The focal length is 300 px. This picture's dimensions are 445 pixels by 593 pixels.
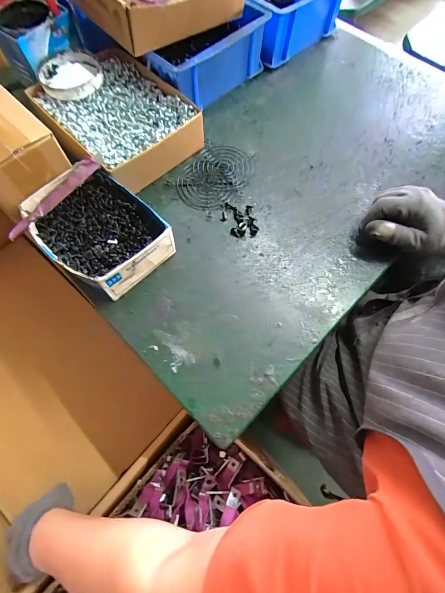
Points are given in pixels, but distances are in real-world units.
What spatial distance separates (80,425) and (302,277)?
1.475 ft

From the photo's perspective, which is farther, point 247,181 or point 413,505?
point 247,181

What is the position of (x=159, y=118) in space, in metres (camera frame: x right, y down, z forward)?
(-0.091, -0.260, 0.432)

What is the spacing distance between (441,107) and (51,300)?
763mm

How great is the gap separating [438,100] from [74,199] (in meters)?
0.60

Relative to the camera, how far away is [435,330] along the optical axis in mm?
257

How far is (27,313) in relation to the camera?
1.801ft

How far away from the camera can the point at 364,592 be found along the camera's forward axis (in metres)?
0.13

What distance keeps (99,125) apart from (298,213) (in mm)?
311

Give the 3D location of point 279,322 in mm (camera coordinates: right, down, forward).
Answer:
(68, 31, 354)

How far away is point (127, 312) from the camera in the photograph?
35.6 cm

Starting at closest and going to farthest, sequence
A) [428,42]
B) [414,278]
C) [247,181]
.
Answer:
[247,181] → [414,278] → [428,42]

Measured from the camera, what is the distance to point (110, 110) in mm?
436

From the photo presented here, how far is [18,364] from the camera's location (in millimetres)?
529

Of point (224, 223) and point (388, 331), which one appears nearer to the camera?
point (388, 331)

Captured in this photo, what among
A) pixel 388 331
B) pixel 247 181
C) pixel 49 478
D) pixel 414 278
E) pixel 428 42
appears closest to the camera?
pixel 388 331

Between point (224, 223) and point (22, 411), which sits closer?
point (224, 223)

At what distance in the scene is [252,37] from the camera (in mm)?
454

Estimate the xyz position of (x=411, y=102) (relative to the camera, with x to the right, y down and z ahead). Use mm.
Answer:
(318, -327, 499)

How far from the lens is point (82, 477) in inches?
18.88

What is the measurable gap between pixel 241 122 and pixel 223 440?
461mm

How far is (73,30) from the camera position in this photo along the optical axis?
421 mm

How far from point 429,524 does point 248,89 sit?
59.3 centimetres
